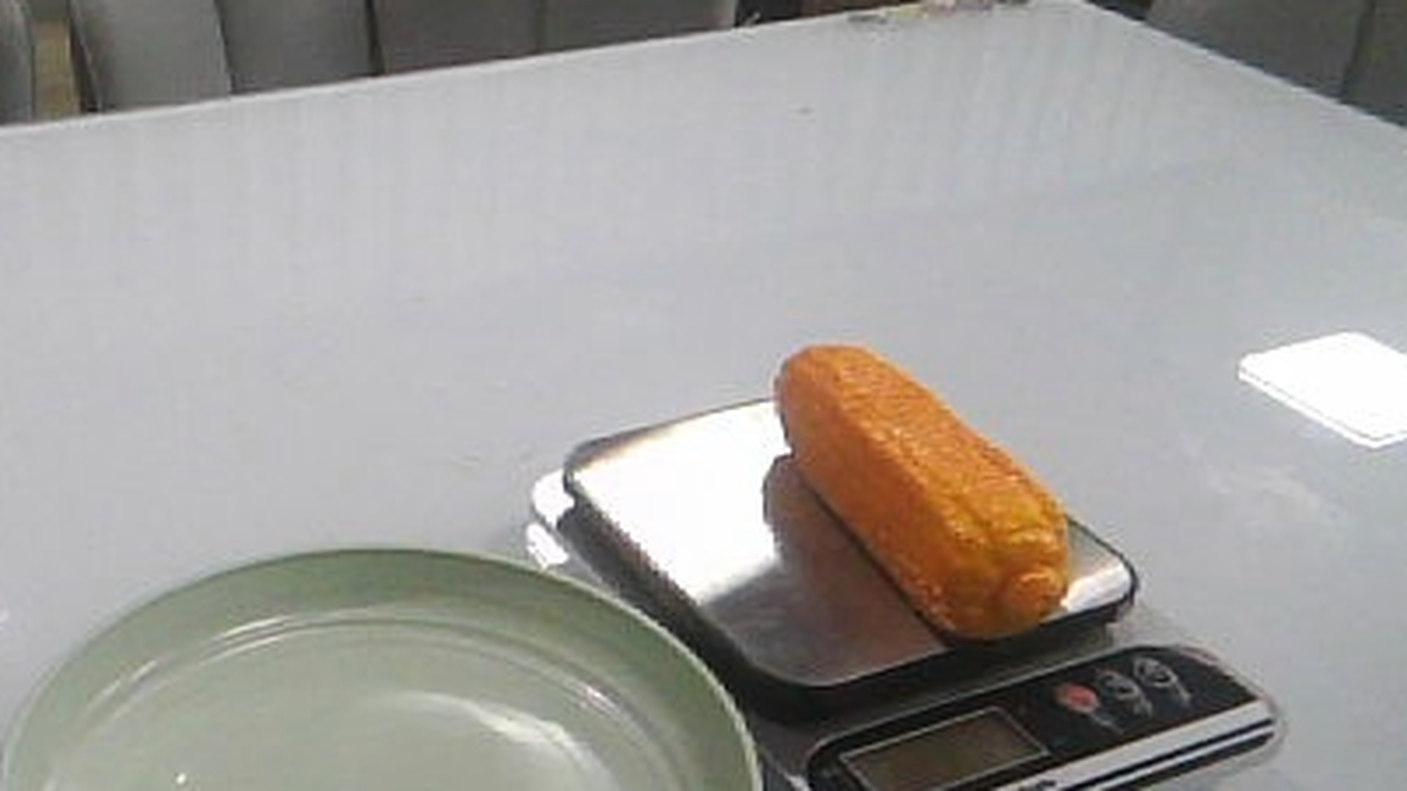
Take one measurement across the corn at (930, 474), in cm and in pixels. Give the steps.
Real span ≈ 4.5 cm
Endpoints: (864, 541), (972, 432)
Apparent span = √((972 − 864)² + (541 − 432)²) = 153 px
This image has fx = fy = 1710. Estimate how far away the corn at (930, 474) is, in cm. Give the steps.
Depth = focal length × real span ÷ apparent span = 1710 × 4.5 ÷ 153 = 50.3 cm
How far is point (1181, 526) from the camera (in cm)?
61.0
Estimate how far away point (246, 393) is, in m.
0.669
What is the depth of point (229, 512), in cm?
59.9
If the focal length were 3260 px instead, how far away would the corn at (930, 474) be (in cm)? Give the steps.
Depth = focal length × real span ÷ apparent span = 3260 × 4.5 ÷ 153 = 95.9 cm
